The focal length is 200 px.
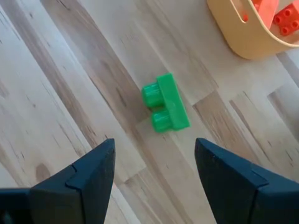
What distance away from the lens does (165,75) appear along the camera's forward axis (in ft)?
0.747

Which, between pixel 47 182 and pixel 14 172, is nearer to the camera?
pixel 47 182

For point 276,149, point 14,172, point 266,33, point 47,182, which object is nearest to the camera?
point 47,182

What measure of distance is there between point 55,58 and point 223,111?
0.224 metres

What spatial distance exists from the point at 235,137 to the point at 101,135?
168mm

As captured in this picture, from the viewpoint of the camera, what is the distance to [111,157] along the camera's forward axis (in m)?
0.093

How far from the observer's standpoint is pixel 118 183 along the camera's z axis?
24.1 centimetres

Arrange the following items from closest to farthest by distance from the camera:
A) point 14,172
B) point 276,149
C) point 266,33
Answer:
1. point 266,33
2. point 14,172
3. point 276,149

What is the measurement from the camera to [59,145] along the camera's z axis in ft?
0.778

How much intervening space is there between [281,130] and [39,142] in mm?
306

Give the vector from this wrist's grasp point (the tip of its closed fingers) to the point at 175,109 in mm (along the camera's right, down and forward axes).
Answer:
(24, -22, 116)

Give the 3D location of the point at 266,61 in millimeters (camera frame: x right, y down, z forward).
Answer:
(156, -67, 277)

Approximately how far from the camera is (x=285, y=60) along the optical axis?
0.280 meters

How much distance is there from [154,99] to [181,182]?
10.7cm

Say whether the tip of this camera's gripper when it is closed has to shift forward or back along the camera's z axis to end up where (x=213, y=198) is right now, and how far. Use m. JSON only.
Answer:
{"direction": "back", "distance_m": 0.023}

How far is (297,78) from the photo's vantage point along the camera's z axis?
0.916 ft

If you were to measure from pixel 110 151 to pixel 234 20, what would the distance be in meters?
0.217

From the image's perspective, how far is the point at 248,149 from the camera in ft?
0.862

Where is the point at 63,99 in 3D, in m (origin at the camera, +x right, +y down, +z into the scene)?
(-0.107, -0.015, 0.243)

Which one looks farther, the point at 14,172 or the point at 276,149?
the point at 276,149

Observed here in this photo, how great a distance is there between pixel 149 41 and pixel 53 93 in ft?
0.454

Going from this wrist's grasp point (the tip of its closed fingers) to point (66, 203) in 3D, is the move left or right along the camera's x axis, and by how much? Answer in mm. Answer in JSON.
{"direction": "left", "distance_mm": 25}

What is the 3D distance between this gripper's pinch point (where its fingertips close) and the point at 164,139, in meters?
0.144

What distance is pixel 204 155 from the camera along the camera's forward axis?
0.306 ft

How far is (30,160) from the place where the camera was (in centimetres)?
23.2

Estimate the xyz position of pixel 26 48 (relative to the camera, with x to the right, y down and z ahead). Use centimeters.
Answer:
(-15.5, -8.0, 24.4)
